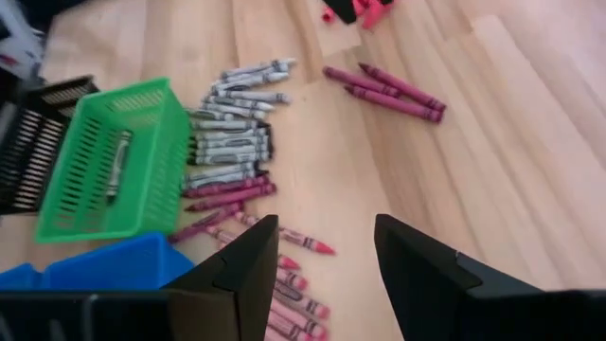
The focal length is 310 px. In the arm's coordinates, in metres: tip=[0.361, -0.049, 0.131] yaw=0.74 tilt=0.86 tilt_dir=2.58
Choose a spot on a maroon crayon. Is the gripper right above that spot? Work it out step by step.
Maroon crayon: pixel (335, 74)
Where the gripper would land: (368, 276)
Error right in the picture: about -0.013 m
Error up in the picture: about 0.185 m
Picture right, in the arm's axes = (cos(yaw), sin(yaw)) = (cos(0.74), sin(0.74)) = (0.738, 0.674)
Picture up, in the arm's axes = (-sin(yaw), cos(yaw)) = (-0.674, 0.738)
Move = error right * picture right + error up * picture up = -0.013 * (0.738, 0.674) + 0.185 * (-0.674, 0.738) = (-0.134, 0.128) m
Goal = tip + move = (0.361, -0.049) + (-0.134, 0.128) = (0.227, 0.079) m
Length of the move = sqrt((-0.134)^2 + 0.128^2) = 0.185 m
Lined up (within 0.02 m)? 0.185 >= 0.02, so no
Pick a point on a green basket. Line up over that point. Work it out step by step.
Green basket: pixel (139, 108)
Where the gripper would land: (368, 276)
Error right in the picture: about -0.219 m
Error up in the picture: about 0.173 m
Picture right, in the arm's axes = (cos(yaw), sin(yaw)) = (cos(0.74), sin(0.74)) = (0.738, 0.674)
Picture up, in the arm's axes = (-sin(yaw), cos(yaw)) = (-0.674, 0.738)
Move = error right * picture right + error up * picture up = -0.219 * (0.738, 0.674) + 0.173 * (-0.674, 0.738) = (-0.278, -0.020) m
Goal = tip + move = (0.361, -0.049) + (-0.278, -0.020) = (0.083, -0.069) m
Length of the move = sqrt((-0.278)^2 + (-0.020)^2) = 0.279 m
Lined up to begin with (within 0.02 m)? 0.279 >= 0.02, so no
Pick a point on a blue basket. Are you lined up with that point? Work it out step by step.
Blue basket: pixel (139, 263)
Where the gripper would land: (368, 276)
Error right in the picture: about -0.182 m
Error up in the picture: about 0.013 m
Picture right, in the arm's axes = (cos(yaw), sin(yaw)) = (cos(0.74), sin(0.74)) = (0.738, 0.674)
Picture up, in the arm's axes = (-sin(yaw), cos(yaw)) = (-0.674, 0.738)
Move = error right * picture right + error up * picture up = -0.182 * (0.738, 0.674) + 0.013 * (-0.674, 0.738) = (-0.143, -0.113) m
Goal = tip + move = (0.361, -0.049) + (-0.143, -0.113) = (0.218, -0.162) m
Length of the move = sqrt((-0.143)^2 + (-0.113)^2) = 0.182 m
Lined up (within 0.02 m)? 0.182 >= 0.02, so no
